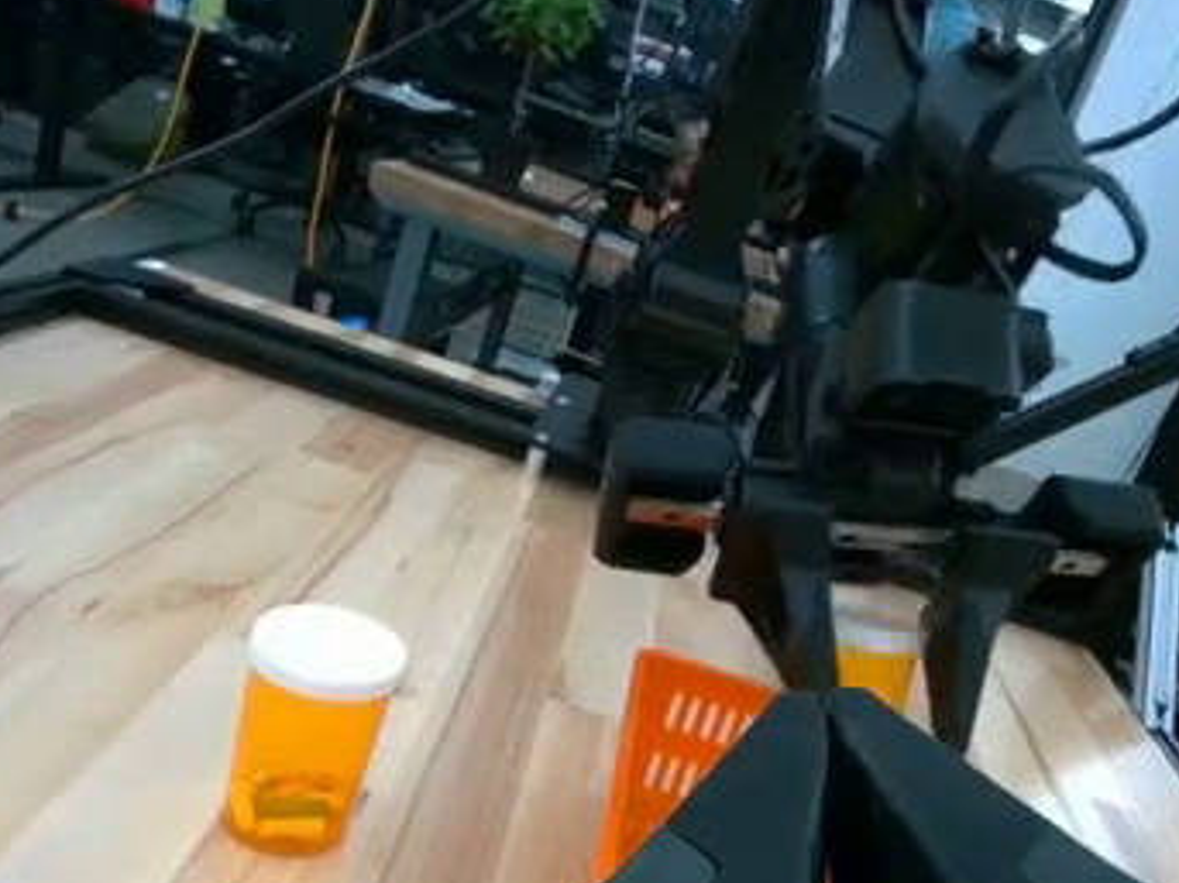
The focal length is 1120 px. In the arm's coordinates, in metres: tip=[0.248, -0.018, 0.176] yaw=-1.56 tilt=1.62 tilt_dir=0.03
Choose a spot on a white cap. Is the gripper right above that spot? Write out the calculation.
White cap: at (331, 654)
Going straight down, the gripper lands: below the image
Error right in the image ≈ -0.094 m
Error up in the image ≈ 0.199 m
Image right, in the arm's axes = (cos(yaw), sin(yaw)) = (cos(-1.56), sin(-1.56)) = (0.011, -1.000)
Image up, in the arm's axes = (-sin(yaw), cos(yaw)) = (1.000, 0.011)
Move = error right × image right + error up × image up = -0.094 × (0.011, -1.000) + 0.199 × (1.000, 0.011) = (0.198, 0.096) m
Goal = tip + move = (0.248, -0.018) + (0.198, 0.096) = (0.446, 0.078) m
Length of the move = √(0.198² + 0.096²) = 0.220 m
Lined up (within 0.02 m)? 0.220 ≥ 0.02, so no
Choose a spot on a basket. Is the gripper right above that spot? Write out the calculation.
Basket: at (699, 706)
Going straight down, the gripper lands: below the image
Error right in the image ≈ 0.023 m
Error up in the image ≈ 0.287 m
Image right, in the arm's axes = (cos(yaw), sin(yaw)) = (cos(-1.56), sin(-1.56)) = (0.011, -1.000)
Image up, in the arm's axes = (-sin(yaw), cos(yaw)) = (1.000, 0.011)
Move = error right × image right + error up × image up = 0.023 × (0.011, -1.000) + 0.287 × (1.000, 0.011) = (0.287, -0.020) m
Goal = tip + move = (0.248, -0.018) + (0.287, -0.020) = (0.535, -0.038) m
Length of the move = √(0.287² + (-0.020)²) = 0.288 m
Lined up (within 0.02 m)? 0.288 ≥ 0.02, so no
